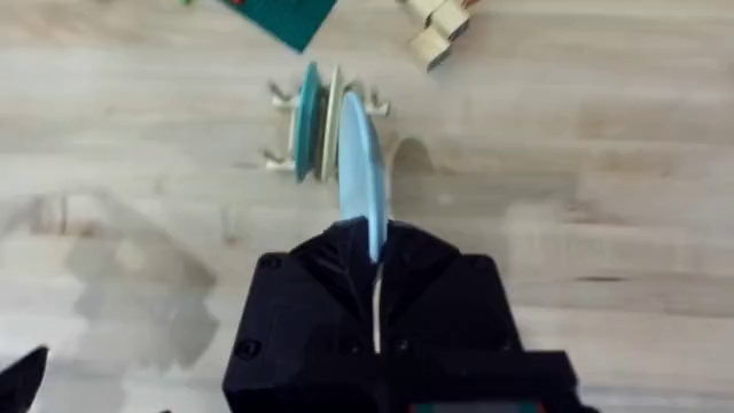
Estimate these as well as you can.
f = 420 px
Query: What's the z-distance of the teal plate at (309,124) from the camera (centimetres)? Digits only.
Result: 36.7
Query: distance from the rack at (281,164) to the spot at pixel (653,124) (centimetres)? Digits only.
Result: 40.5
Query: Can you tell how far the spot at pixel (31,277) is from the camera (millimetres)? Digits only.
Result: 483
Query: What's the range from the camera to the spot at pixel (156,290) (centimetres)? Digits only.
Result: 47.5
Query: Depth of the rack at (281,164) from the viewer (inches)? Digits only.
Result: 18.0
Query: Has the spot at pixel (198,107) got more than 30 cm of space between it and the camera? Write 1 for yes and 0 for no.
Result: 1
